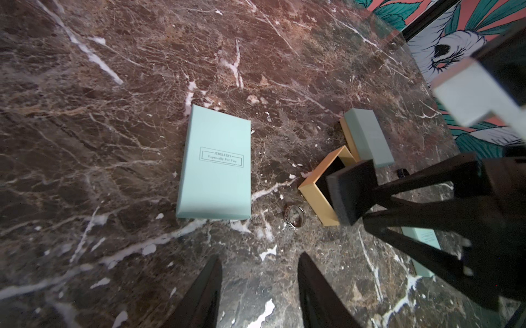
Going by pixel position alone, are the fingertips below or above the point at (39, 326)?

In the shot, the fingertips are above the point at (39, 326).

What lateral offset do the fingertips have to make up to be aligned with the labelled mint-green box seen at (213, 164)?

That's 0.034 m to the left.

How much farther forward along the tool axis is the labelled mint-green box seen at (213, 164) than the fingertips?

Around 0.059 m to go.

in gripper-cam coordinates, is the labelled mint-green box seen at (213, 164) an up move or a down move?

Move the hand up.

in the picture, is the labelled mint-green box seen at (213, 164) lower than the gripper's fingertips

No.

